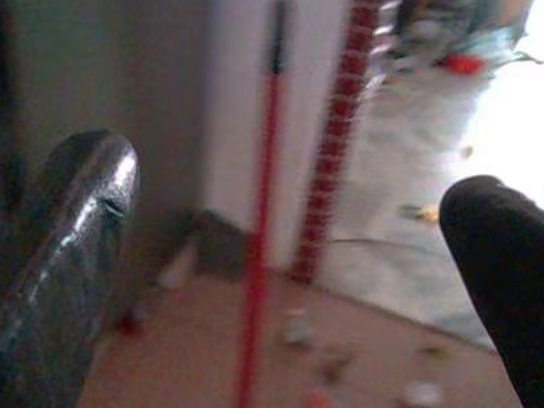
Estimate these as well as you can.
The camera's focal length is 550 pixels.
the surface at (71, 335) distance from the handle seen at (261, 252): 58.4 centimeters
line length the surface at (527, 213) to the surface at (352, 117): 111.8 centimeters
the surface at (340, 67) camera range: 114.0 centimeters
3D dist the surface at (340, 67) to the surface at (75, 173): 110.9 centimeters
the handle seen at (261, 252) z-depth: 65.4 centimeters
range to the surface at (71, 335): 7.2 centimeters
